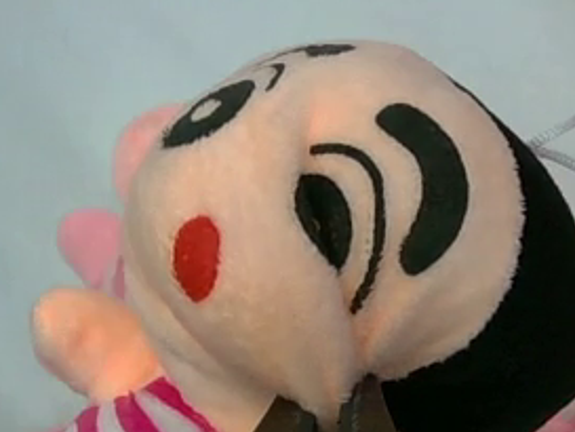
depth from camera for the spot at pixel 245,76
Use centimeters. Digits only.

16.1

Is it the spot at pixel 74,41 or the spot at pixel 258,329 that's closer to the camera?

spot at pixel 258,329

How far does the camera sit from the spot at pixel 354,367 (centimeters)? Digits only.

13.1

What's the camera depth reading for the spot at pixel 91,87 (centimeters)? Digits only.

55.4

At what distance from the camera does the spot at pixel 5,428 appear (centimeters)? Digits only.

47.2

Depth estimate for the spot at pixel 552,76, please. Use centimeters. Digits only.

45.2

